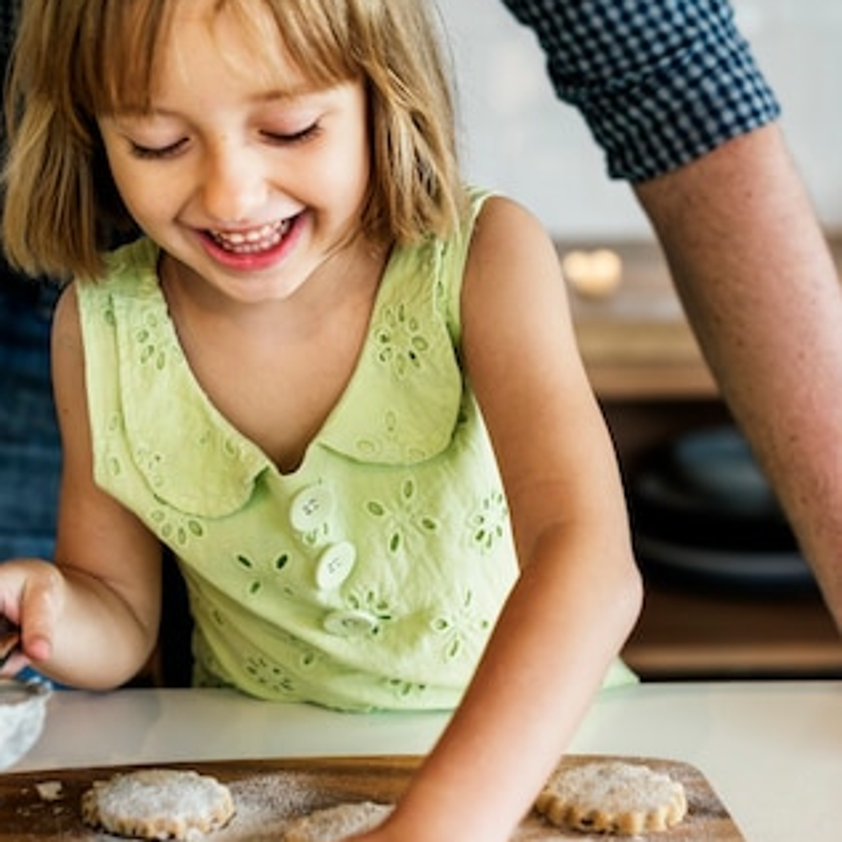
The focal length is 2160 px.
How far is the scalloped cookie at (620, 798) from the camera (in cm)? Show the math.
Edge pixels: (540, 792), (687, 811)
Physical span ≈ 7.9 cm
Apparent span = √((687 - 540)² + (811 - 792)²) = 148 px
Distance from the camera = focal length × physical span / apparent span = 2160 × 7.9 / 148 = 115.3 cm
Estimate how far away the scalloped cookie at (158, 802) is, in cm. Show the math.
Edge pixels: (81, 806), (235, 806)
Physical span ≈ 8.3 cm
Apparent span = 235 - 81 = 154 px
Distance from the camera = focal length × physical span / apparent span = 2160 × 8.3 / 154 = 116.4 cm
